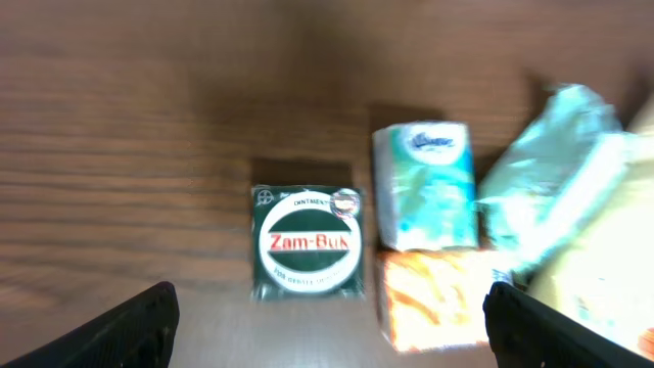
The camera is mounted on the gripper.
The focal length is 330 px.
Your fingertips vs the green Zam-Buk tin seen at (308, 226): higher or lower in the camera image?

Lower.

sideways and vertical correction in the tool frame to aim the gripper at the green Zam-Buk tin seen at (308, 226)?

0.4 inches to the left, 1.2 inches down.

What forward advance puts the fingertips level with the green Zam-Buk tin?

~3.3 inches.

